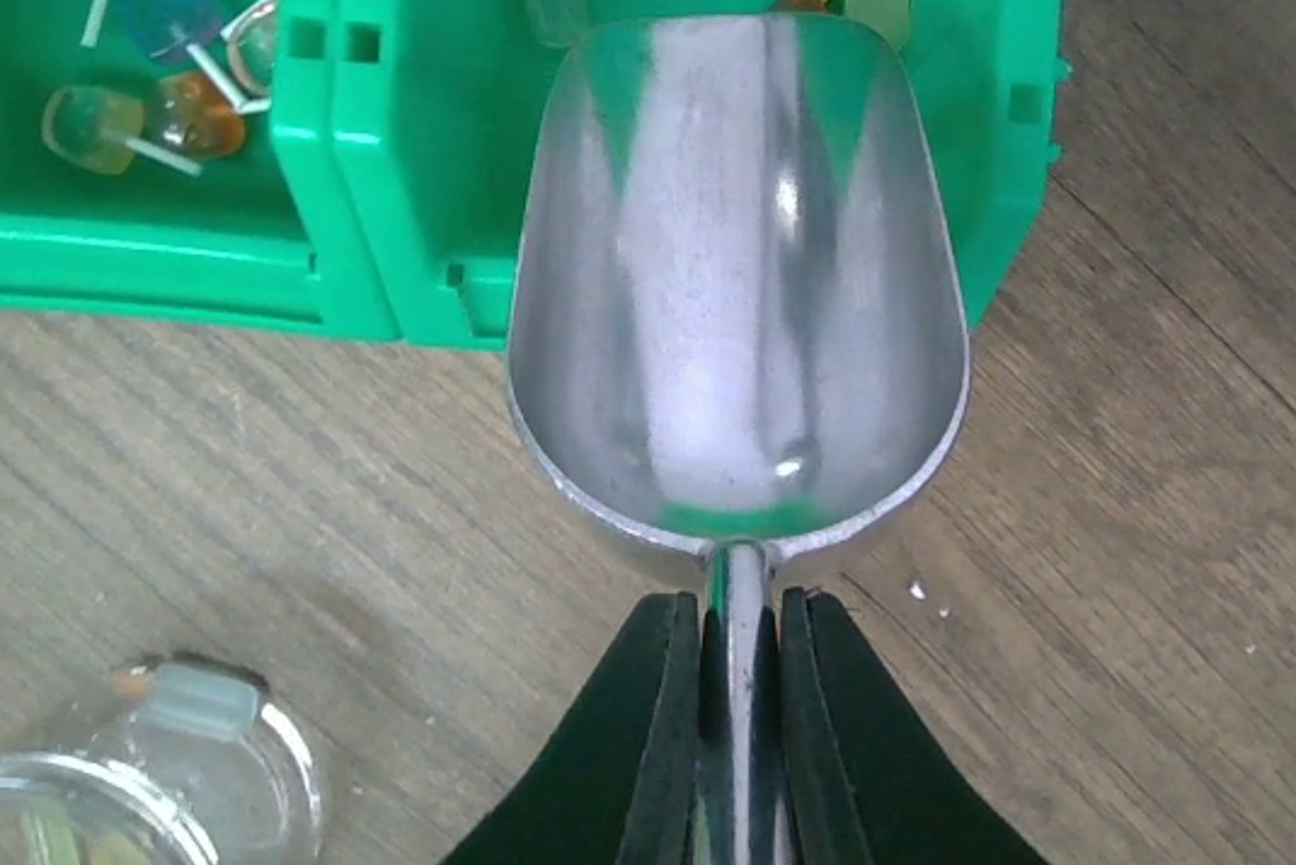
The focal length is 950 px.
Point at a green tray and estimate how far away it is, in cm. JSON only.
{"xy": [444, 76], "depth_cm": 18.5}
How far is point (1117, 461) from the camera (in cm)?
24.4
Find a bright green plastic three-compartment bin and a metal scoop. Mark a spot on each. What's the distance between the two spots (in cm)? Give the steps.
Bright green plastic three-compartment bin: pixel (364, 216), depth ≈ 17.3 cm
Metal scoop: pixel (740, 345), depth ≈ 11.2 cm
Offset in the image plane ≈ 7.1 cm
Depth offset = 17.3 - 11.2 = 6.1 cm
Total distance = sqrt(offset in the image plane^2 + depth offset^2) = sqrt(7.1^2 + 6.1^2) = 9.4 cm
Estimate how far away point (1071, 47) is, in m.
0.236
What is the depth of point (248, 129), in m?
0.231
